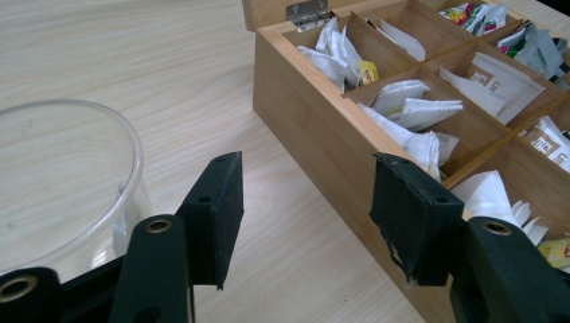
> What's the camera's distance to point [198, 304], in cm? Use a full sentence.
Point [198, 304] lies at roughly 16.4 cm from the camera.
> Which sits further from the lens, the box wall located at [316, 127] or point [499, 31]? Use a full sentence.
Out of point [499, 31] and the box wall located at [316, 127], the one further from the camera is point [499, 31].
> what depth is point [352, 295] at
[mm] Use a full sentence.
The z-distance from the camera to point [352, 295] is 176 mm.
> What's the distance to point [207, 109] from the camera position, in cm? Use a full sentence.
The camera is separated from point [207, 109] by 25.1 cm.
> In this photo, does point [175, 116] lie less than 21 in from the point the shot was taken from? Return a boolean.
true
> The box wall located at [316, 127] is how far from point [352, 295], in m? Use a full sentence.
Measured point to point, point [352, 295] and the box wall located at [316, 127] are 0.105 m apart.
